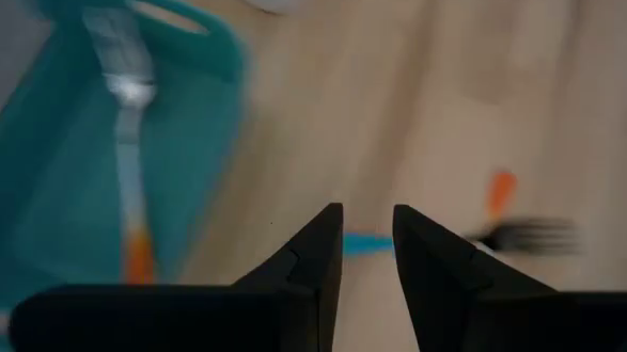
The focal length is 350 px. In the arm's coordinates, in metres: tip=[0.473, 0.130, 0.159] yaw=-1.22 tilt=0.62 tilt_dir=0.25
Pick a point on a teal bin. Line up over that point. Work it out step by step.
Teal bin: at (59, 198)
Going straight down, the gripper lands at: (342, 243)
Error right in the image ~ -0.205 m
Error up in the image ~ 0.031 m
Image right, in the arm's axes = (cos(yaw), sin(yaw)) = (cos(-1.22), sin(-1.22)) = (0.344, -0.939)
Image up, in the arm's axes = (-sin(yaw), cos(yaw)) = (0.939, 0.344)
Move = error right * image right + error up * image up = -0.205 * (0.344, -0.939) + 0.031 * (0.939, 0.344) = (-0.041, 0.203) m
Target = tip + move = (0.473, 0.130) + (-0.041, 0.203) = (0.432, 0.333) m
Length of the move = sqrt((-0.041)**2 + 0.203**2) = 0.207 m
Lined up before the move (within 0.02 m)? 0.207 >= 0.02, so no
